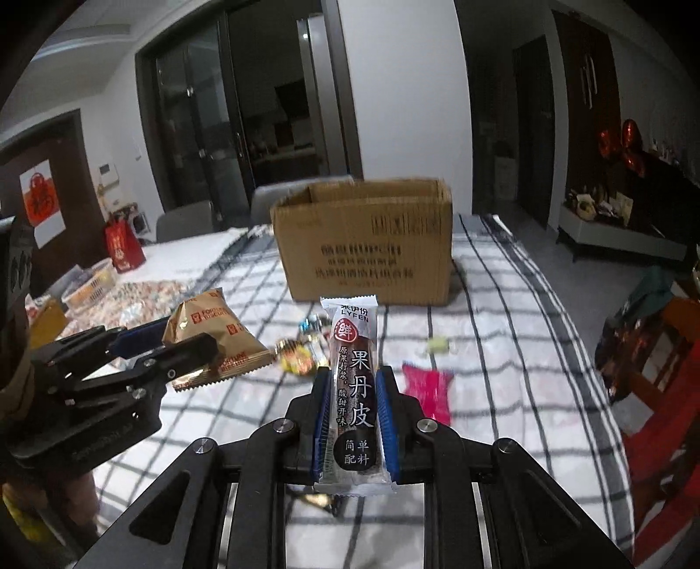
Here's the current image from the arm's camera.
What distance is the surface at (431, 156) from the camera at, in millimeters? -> 1210 mm
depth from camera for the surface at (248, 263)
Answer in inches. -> 22.3 in
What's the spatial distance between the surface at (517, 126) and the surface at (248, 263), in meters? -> 3.541 m
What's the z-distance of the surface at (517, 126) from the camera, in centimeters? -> 234.9 cm
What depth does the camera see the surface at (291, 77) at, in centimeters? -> 253.3 cm
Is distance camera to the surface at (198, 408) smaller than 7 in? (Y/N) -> N
